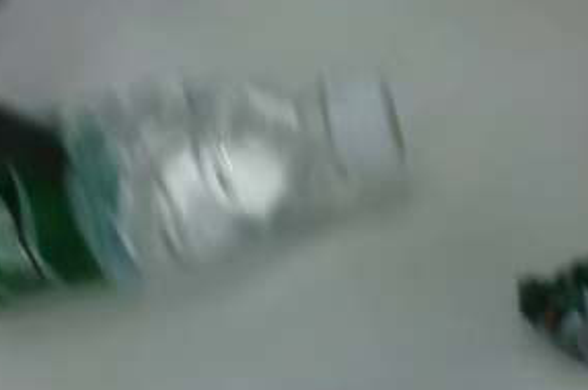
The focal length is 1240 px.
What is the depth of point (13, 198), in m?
0.374
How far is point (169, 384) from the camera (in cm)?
38.6
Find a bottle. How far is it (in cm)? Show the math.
Position in the image: (184, 175)
Opposite edges: (94, 104), (135, 282)
Apparent size = √((135 - 94)² + (282 - 104)²) = 183 px
Physical size ≈ 5.7 cm
Depth = focal length · physical size / apparent size = 1240 · 5.7 / 183 = 38.6 cm
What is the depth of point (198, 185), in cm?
37.3
